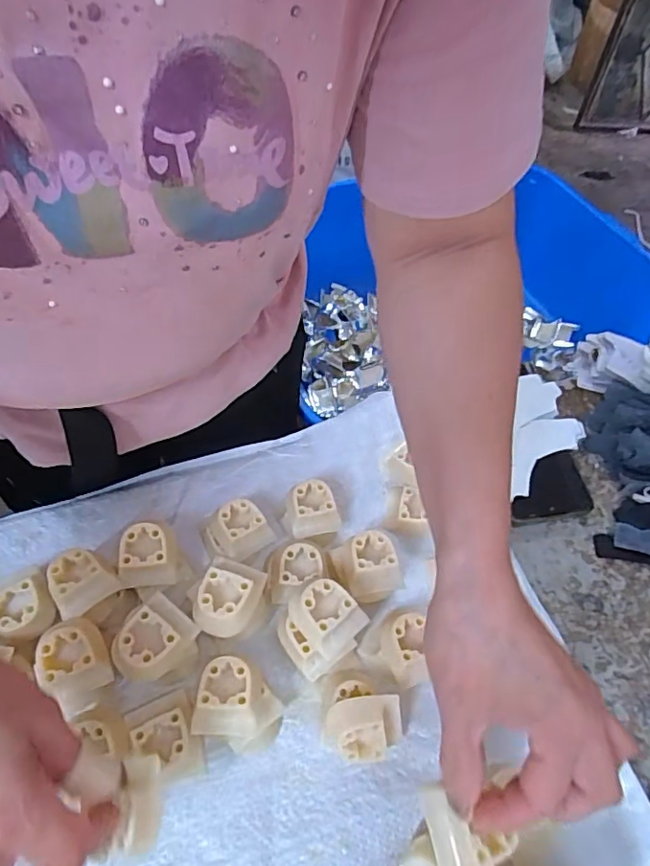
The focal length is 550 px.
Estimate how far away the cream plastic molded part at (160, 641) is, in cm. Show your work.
Opposite edges: (182, 612), (121, 674)
True span ~ 5.4 cm
Span in pixels = sqrt((182 - 121)**2 + (674 - 612)**2) = 87 px
Depth = focal length * true span / span in pixels = 550 * 5.4 / 87 = 34.1 cm
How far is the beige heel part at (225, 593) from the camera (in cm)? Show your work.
Opposite edges: (240, 563), (211, 635)
True span ~ 5.0 cm
Span in pixels = sqrt((240 - 211)**2 + (635 - 563)**2) = 78 px
Depth = focal length * true span / span in pixels = 550 * 5.0 / 78 = 35.3 cm
